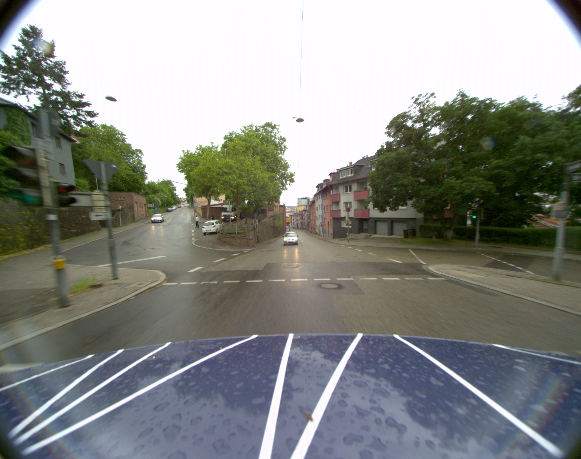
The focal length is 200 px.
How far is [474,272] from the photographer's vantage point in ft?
29.7

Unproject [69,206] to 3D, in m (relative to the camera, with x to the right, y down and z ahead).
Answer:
(-4.78, -0.54, 4.39)

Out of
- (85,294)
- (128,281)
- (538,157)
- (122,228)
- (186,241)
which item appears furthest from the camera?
(122,228)

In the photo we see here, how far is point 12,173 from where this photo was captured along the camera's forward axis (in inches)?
147

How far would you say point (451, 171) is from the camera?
14253mm

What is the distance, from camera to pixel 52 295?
4.19 metres

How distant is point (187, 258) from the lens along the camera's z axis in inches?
509

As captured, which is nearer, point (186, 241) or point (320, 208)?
point (186, 241)

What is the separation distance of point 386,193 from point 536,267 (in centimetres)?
956

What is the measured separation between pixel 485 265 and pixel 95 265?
21.0 meters

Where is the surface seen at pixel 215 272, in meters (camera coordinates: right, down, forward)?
(-3.18, 1.70, 8.49)

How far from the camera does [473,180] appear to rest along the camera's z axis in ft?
43.3

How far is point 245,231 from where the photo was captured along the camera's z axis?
2204 cm

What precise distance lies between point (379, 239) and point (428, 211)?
9.66 metres

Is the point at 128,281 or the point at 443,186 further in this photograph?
the point at 443,186

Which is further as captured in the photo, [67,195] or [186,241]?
[186,241]

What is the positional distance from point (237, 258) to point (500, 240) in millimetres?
20812

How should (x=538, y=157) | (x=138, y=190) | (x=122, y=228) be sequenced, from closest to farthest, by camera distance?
(x=538, y=157) → (x=122, y=228) → (x=138, y=190)

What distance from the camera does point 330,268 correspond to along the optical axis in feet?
30.1

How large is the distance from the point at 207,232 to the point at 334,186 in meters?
22.4

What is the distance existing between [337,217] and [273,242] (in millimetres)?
11603

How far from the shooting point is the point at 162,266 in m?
10.2

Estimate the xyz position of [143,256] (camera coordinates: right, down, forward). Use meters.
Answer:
(-9.93, 1.63, 13.64)
